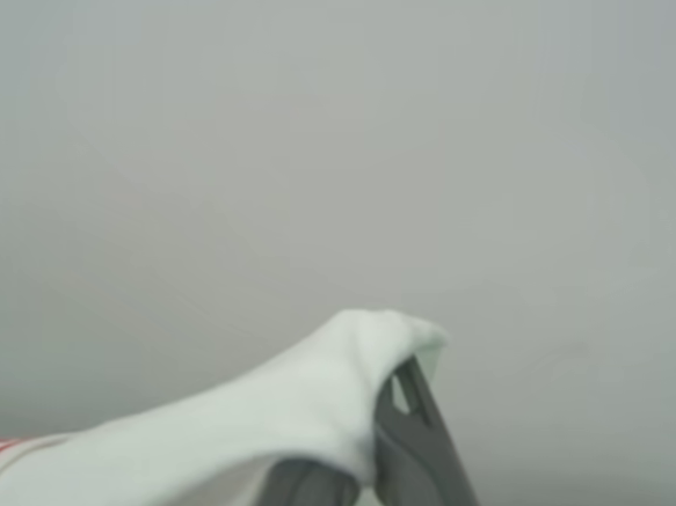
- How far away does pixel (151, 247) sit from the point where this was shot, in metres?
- about 0.50 m
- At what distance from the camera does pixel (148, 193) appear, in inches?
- about 19 in
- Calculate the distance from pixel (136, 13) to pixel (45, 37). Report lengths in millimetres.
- about 76 mm
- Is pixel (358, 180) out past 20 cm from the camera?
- yes
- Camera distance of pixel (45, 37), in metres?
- about 0.44 m
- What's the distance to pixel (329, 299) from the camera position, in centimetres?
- about 50 cm
